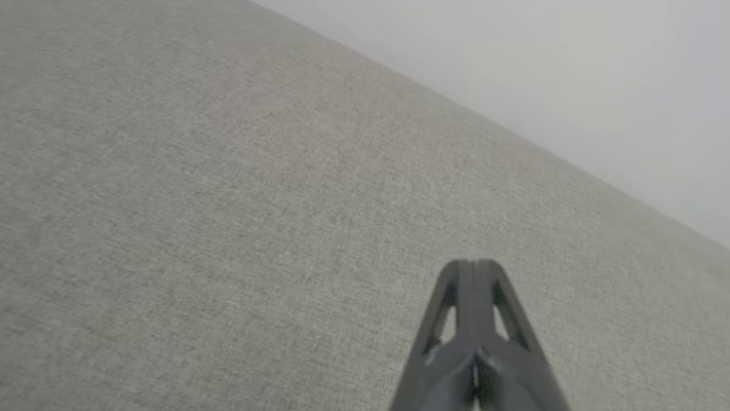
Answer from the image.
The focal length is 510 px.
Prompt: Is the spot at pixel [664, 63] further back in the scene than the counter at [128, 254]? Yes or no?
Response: yes

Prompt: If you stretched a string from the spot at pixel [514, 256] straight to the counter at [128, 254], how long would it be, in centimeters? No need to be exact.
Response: 19 cm

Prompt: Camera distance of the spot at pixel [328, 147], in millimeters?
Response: 321 mm

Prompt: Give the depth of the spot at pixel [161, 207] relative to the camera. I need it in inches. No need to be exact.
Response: 10 in

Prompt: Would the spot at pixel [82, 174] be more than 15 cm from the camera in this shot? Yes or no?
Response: yes

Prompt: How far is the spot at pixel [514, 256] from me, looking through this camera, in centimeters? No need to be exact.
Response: 29 cm

